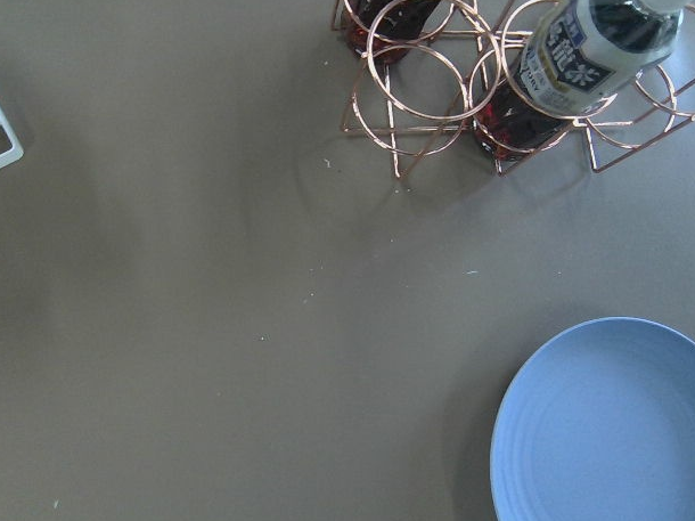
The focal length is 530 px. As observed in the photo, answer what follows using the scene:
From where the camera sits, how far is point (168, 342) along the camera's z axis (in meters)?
0.382

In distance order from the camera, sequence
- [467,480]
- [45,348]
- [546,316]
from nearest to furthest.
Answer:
[45,348] → [467,480] → [546,316]

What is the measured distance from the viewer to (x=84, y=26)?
16.24 inches

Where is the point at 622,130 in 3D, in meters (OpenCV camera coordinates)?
(0.246, -0.116, 0.471)

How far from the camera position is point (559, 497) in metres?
0.399

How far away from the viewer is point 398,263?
0.418 m

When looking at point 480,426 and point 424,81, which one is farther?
point 424,81

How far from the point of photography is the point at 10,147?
1.270ft

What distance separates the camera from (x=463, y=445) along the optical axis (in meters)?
0.401

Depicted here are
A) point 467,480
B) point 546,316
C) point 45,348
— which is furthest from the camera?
point 546,316

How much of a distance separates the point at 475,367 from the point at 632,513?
0.165 meters

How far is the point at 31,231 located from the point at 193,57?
17.9cm

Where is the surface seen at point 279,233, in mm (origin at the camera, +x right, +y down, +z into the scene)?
(-52, -21, 408)

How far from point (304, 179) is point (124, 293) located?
0.158 m

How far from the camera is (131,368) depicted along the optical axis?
0.375m

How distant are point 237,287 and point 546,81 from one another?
0.252m

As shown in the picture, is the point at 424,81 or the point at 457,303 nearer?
the point at 457,303

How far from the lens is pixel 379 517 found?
0.383m

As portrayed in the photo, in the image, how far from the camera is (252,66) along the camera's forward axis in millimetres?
428

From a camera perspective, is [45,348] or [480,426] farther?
[480,426]

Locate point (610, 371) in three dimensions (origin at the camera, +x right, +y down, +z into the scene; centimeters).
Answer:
(21.2, 8.9, 42.5)

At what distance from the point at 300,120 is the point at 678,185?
340 mm

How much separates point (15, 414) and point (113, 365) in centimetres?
6.9
